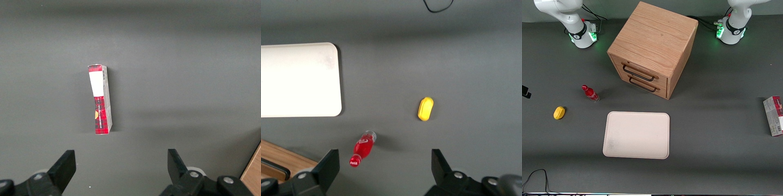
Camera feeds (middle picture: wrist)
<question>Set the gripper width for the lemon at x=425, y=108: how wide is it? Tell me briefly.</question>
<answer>The lemon at x=425, y=108: about 44mm.</answer>
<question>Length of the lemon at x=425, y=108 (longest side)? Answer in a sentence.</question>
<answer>I'd guess 86mm.</answer>
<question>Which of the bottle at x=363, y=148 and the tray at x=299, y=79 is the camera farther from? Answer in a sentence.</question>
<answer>It would be the tray.</answer>
